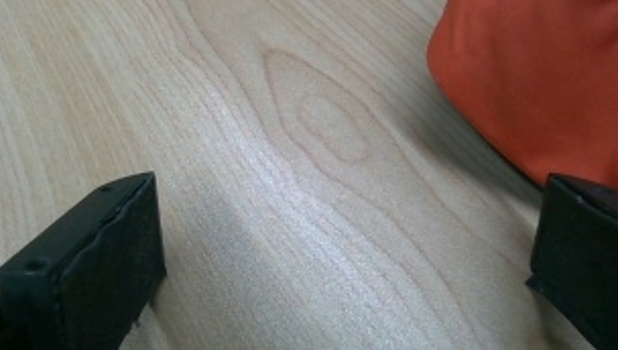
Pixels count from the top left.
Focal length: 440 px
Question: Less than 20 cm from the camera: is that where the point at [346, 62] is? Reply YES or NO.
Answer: YES

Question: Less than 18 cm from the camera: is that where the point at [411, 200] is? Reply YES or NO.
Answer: YES

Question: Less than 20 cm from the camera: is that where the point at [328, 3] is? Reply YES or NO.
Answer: YES

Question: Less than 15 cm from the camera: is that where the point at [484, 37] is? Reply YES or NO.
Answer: YES

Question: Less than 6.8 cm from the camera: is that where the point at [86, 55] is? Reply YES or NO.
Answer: NO

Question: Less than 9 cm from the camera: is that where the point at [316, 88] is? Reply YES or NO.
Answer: NO

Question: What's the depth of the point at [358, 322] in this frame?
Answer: 9.5 cm

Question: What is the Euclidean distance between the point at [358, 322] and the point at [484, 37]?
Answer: 6.6 cm

